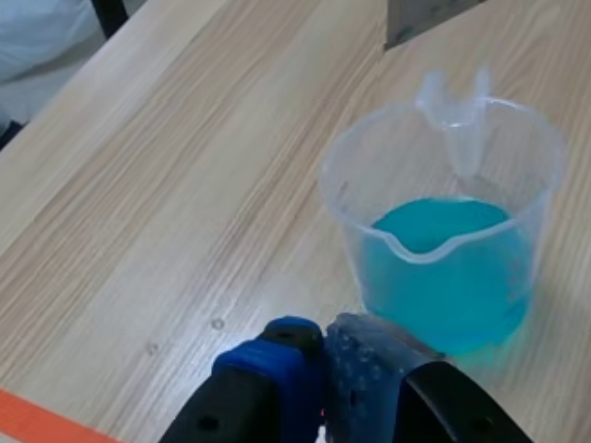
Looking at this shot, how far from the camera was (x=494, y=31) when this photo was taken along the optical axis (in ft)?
1.617

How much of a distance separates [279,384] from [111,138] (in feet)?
1.366

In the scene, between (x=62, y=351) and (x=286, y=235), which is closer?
(x=62, y=351)

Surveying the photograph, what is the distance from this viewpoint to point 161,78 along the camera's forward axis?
1.738 feet

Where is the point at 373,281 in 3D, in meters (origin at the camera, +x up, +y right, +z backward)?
(-0.025, 0.032, -0.296)

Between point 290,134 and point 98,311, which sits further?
point 290,134

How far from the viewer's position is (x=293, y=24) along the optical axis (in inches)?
21.51

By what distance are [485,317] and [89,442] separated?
0.190 metres

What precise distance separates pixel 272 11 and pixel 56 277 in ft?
0.903

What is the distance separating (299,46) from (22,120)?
1.554 metres

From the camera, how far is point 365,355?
0.102m

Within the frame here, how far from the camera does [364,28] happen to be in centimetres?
52.5

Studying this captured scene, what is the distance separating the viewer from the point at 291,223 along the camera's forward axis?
0.402 metres

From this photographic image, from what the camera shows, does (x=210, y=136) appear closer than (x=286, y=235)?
No

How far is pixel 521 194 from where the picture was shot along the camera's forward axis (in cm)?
31.4

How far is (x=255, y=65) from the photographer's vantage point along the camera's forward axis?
51.8 centimetres

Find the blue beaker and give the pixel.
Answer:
(445, 230)

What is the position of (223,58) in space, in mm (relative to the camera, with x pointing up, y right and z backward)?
(116, -53, -531)
